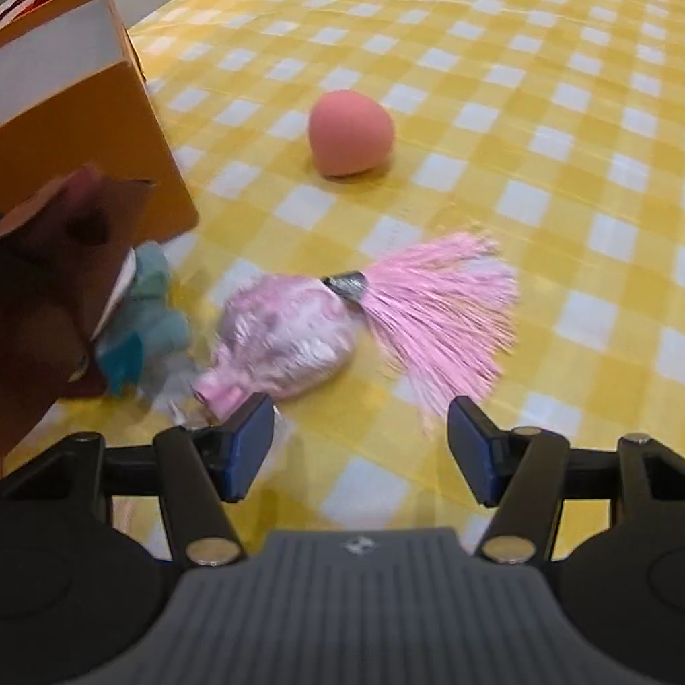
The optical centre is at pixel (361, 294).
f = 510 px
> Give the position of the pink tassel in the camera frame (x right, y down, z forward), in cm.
(3.7, 0.9, 24.6)
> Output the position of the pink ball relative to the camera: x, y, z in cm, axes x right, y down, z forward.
(-0.6, -8.6, 28.0)
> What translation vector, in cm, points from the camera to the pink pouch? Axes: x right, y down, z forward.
(-3.0, 2.0, 21.0)
